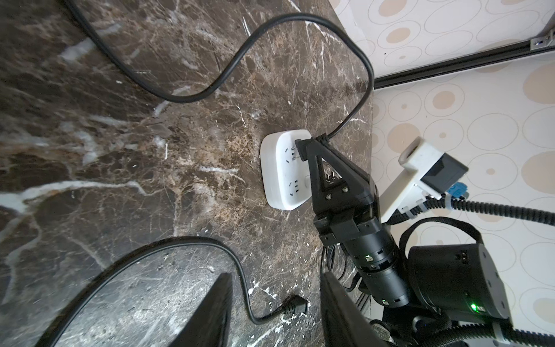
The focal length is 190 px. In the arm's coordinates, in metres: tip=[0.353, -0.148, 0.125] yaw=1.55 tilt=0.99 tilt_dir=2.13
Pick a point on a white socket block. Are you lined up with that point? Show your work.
White socket block: pixel (286, 175)
Spot straight below the gripper: (170, 238)
Offset right in the picture ≈ 0.130 m
Offset up in the picture ≈ 0.050 m
Picture right, in the arm's axes = (cos(yaw), sin(yaw)) = (cos(1.55), sin(1.55)) = (0.021, 1.000)
Picture up, in the arm's axes = (-sin(yaw), cos(yaw)) = (-1.000, 0.021)
Move = offset right · picture right + offset up · picture up = 0.130 · (0.021, 1.000) + 0.050 · (-1.000, 0.021) = (-0.047, 0.131) m
Target = tip + move = (0.353, -0.148) + (-0.047, 0.131) = (0.306, -0.017) m
Length of the move = √((-0.047)² + 0.131²) = 0.139 m
Lined up (within 0.02 m)? 0.139 ≥ 0.02, so no
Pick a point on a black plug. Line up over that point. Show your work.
Black plug: pixel (295, 305)
Spot straight below the gripper: (170, 238)
Offset right in the picture ≈ 0.180 m
Offset up in the picture ≈ -0.137 m
Picture right, in the arm's axes = (cos(yaw), sin(yaw)) = (cos(1.55), sin(1.55)) = (0.021, 1.000)
Picture up, in the arm's axes = (-sin(yaw), cos(yaw)) = (-1.000, 0.021)
Move = offset right · picture right + offset up · picture up = 0.180 · (0.021, 1.000) + (-0.137) · (-1.000, 0.021) = (0.141, 0.177) m
Target = tip + move = (0.353, -0.148) + (0.141, 0.177) = (0.494, 0.029) m
Length of the move = √(0.141² + 0.177²) = 0.226 m
Lined up before moving (within 0.02 m)? 0.226 ≥ 0.02, so no
